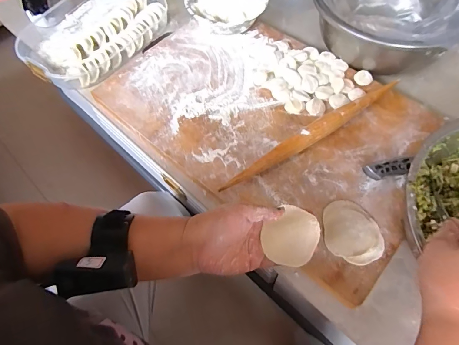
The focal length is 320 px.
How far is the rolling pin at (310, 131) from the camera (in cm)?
51.6
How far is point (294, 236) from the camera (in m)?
0.352
